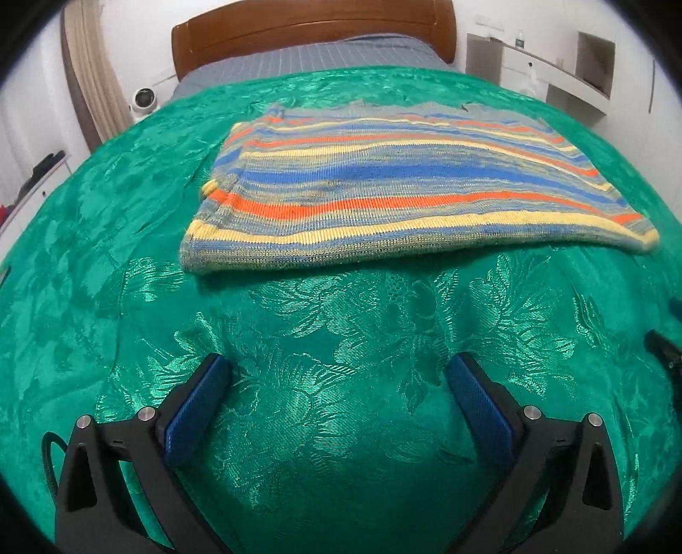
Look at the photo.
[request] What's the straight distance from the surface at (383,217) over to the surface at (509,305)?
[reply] 7.1 centimeters
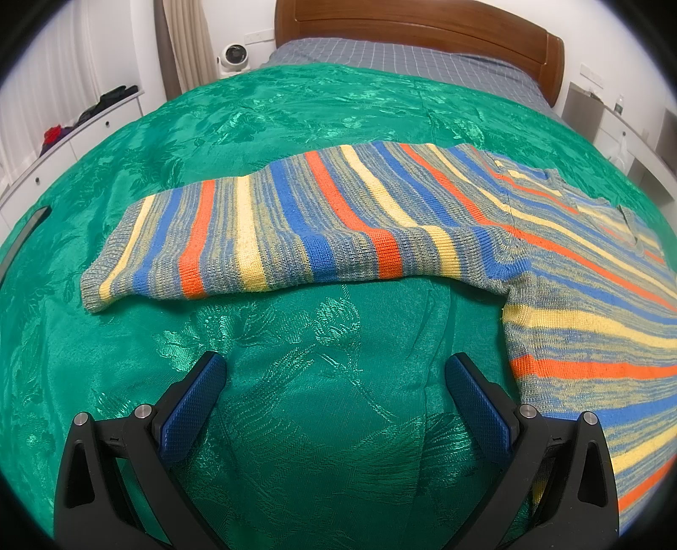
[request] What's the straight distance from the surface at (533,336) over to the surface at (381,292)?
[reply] 7.3 centimeters
